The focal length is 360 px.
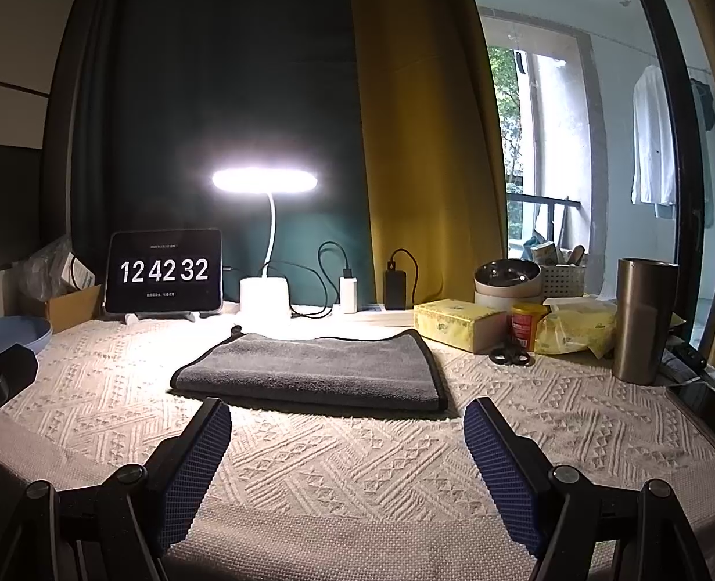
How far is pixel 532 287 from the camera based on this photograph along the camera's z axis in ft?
1.75

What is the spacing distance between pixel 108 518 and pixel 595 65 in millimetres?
2931

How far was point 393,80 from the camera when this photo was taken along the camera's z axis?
62.1 cm

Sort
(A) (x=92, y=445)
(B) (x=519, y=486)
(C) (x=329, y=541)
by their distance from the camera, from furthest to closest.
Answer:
(A) (x=92, y=445) > (C) (x=329, y=541) > (B) (x=519, y=486)

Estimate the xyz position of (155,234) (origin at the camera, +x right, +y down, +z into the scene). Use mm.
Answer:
(-424, -123, 664)

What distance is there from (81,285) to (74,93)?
47.3 centimetres

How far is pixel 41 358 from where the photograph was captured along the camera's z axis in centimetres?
38.1

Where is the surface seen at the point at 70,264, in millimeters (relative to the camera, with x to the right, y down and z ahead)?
(-541, -56, 517)

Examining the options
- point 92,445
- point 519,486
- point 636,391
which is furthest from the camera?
point 636,391

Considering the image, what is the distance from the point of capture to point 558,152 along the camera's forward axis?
2.24 m

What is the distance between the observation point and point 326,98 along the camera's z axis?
2.050 feet

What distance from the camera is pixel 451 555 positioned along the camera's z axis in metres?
0.16

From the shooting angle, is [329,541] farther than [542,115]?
No

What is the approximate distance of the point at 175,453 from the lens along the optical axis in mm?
76

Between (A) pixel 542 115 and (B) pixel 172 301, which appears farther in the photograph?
(A) pixel 542 115

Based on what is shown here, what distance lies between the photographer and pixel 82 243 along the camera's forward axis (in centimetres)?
65.1

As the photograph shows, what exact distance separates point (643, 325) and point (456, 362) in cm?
25.8

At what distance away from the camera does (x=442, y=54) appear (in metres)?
0.56

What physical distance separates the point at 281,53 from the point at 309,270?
45.9cm

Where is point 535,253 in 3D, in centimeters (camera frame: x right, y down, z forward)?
(32.6, -6.9, 59.6)

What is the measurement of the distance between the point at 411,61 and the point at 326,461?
676 mm

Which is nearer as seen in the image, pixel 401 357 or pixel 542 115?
pixel 401 357

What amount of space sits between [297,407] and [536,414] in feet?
0.80
